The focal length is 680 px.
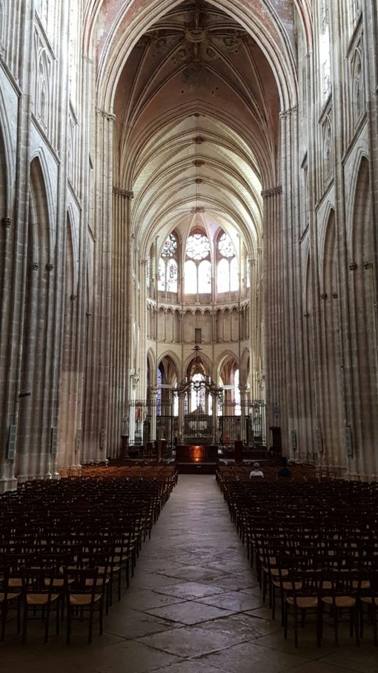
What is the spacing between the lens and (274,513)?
428 inches

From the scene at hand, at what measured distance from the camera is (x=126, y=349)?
44.8 metres

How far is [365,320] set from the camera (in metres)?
21.5

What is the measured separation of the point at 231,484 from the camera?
18.7 metres

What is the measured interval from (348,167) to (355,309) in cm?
470

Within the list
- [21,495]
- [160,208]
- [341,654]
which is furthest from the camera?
[160,208]

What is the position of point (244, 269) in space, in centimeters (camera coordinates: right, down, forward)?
(562, -670, 6790)

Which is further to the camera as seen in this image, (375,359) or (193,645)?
(375,359)

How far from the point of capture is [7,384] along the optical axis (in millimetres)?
16459

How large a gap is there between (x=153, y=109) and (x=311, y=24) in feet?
61.5

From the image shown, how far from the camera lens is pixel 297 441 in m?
33.3

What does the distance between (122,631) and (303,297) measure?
2674cm

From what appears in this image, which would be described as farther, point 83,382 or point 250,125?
point 250,125

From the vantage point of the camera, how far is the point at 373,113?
707 inches

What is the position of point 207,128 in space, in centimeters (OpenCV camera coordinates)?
(143, -1573, 5097)

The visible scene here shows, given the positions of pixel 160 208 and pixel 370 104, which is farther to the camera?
pixel 160 208

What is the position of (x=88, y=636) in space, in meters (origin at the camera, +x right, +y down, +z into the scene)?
(-0.97, 2.88, 6.64)

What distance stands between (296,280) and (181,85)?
18867mm

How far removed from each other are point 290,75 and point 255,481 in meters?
23.1

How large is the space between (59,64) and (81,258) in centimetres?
786

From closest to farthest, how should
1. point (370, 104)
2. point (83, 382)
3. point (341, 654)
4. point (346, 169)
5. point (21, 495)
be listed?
point (341, 654)
point (21, 495)
point (370, 104)
point (346, 169)
point (83, 382)

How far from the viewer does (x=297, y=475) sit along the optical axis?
25.3m

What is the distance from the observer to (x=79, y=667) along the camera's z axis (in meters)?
5.73
